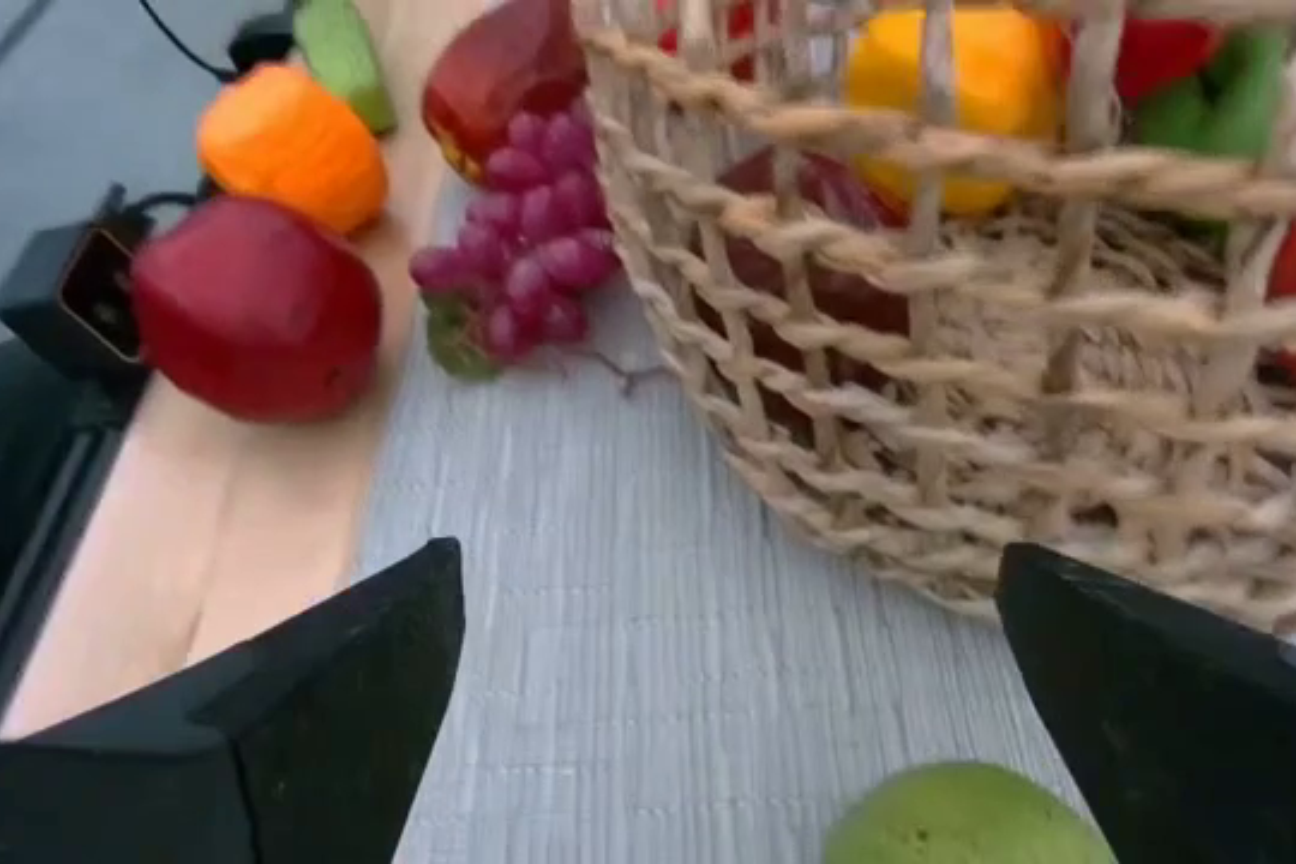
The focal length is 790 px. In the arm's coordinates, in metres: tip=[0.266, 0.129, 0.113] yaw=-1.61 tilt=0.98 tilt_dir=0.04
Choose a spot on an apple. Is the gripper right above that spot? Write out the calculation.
Apple: pixel (258, 301)
Where the gripper would land: (763, 778)
Gap right in the image: about -0.153 m
Gap up in the image: about 0.136 m
Image right, in the arm's axes = (cos(yaw), sin(yaw)) = (cos(-1.61), sin(-1.61)) = (-0.039, -0.999)
Image up, in the arm's axes = (-sin(yaw), cos(yaw)) = (0.999, -0.039)
Move = gap right * image right + gap up * image up = -0.153 * (-0.039, -0.999) + 0.136 * (0.999, -0.039) = (0.142, 0.148) m
Target = tip + move = (0.266, 0.129) + (0.142, 0.148) = (0.408, 0.277) m
Length of the move = sqrt(0.142^2 + 0.148^2) = 0.205 m
Lined up (within 0.02 m)? 0.205 >= 0.02, so no
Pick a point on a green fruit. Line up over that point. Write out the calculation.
Green fruit: pixel (961, 812)
Where the gripper would land: (763, 778)
Gap right in the image: about 0.037 m
Gap up in the image: about -0.021 m
Image right, in the arm's axes = (cos(yaw), sin(yaw)) = (cos(-1.61), sin(-1.61)) = (-0.039, -0.999)
Image up, in the arm's axes = (-sin(yaw), cos(yaw)) = (0.999, -0.039)
Move = gap right * image right + gap up * image up = 0.037 * (-0.039, -0.999) + (-0.021) * (0.999, -0.039) = (-0.022, -0.036) m
Target = tip + move = (0.266, 0.129) + (-0.022, -0.036) = (0.244, 0.093) m
Length of the move = sqrt((-0.022)^2 + (-0.036)^2) = 0.042 m
Lined up to begin with (within 0.02 m)? 0.042 >= 0.02, so no
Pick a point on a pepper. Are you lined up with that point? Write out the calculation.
Pepper: pixel (1004, 39)
Where the gripper would land: (763, 778)
Gap right in the image: about 0.099 m
Gap up in the image: about 0.220 m
Image right, in the arm's axes = (cos(yaw), sin(yaw)) = (cos(-1.61), sin(-1.61)) = (-0.039, -0.999)
Image up, in the arm's axes = (-sin(yaw), cos(yaw)) = (0.999, -0.039)
Move = gap right * image right + gap up * image up = 0.099 * (-0.039, -0.999) + 0.220 * (0.999, -0.039) = (0.216, -0.107) m
Target = tip + move = (0.266, 0.129) + (0.216, -0.107) = (0.482, 0.022) m
Length of the move = sqrt(0.216^2 + (-0.107)^2) = 0.241 m
Lined up (within 0.02 m)? 0.241 >= 0.02, so no
